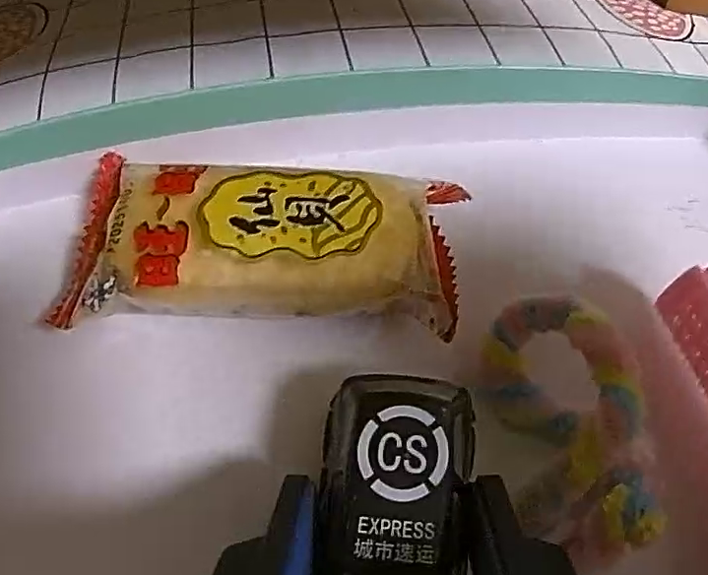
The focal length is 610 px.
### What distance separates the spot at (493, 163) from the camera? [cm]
Its depth is about 19 cm.

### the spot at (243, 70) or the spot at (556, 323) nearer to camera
The spot at (556, 323) is nearer the lens.

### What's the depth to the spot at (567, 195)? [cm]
It's 19 cm away.

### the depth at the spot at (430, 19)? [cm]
It's 24 cm away.

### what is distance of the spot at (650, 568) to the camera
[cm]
It's roughly 13 cm from the lens.

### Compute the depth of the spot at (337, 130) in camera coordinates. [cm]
Around 18 cm.

